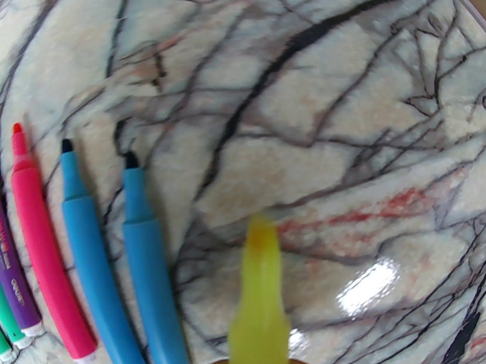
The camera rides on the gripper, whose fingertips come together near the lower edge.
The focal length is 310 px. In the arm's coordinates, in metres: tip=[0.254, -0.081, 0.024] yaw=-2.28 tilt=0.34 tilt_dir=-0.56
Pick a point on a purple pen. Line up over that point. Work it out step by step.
Purple pen: at (16, 294)
Spot straight below the gripper: (267, 348)
Offset right in the picture ≈ -0.131 m
Offset up in the picture ≈ -0.003 m
Picture right, in the arm's axes = (cos(yaw), sin(yaw)) = (cos(-2.28), sin(-2.28)) = (-0.651, -0.759)
Picture up, in the arm's axes = (-sin(yaw), cos(yaw)) = (0.759, -0.651)
Move = offset right × picture right + offset up × picture up = -0.131 × (-0.651, -0.759) + (-0.003) × (0.759, -0.651) = (0.083, 0.101) m
Goal = tip + move = (0.254, -0.081) + (0.083, 0.101) = (0.337, 0.020) m
Distance to move = √(0.083² + 0.101²) = 0.131 m
Lined up already (within 0.02 m)? 0.131 ≥ 0.02, so no
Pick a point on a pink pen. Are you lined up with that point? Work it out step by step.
Pink pen: at (45, 244)
Spot straight below the gripper: (267, 348)
Offset right in the picture ≈ -0.100 m
Offset up in the picture ≈ 0.026 m
Picture right, in the arm's axes = (cos(yaw), sin(yaw)) = (cos(-2.28), sin(-2.28)) = (-0.651, -0.759)
Picture up, in the arm's axes = (-sin(yaw), cos(yaw)) = (0.759, -0.651)
Move = offset right × picture right + offset up × picture up = -0.100 × (-0.651, -0.759) + 0.026 × (0.759, -0.651) = (0.085, 0.059) m
Goal = tip + move = (0.254, -0.081) + (0.085, 0.059) = (0.339, -0.022) m
Distance to move = √(0.085² + 0.059²) = 0.103 m
Lined up (within 0.02 m)? 0.103 ≥ 0.02, so no
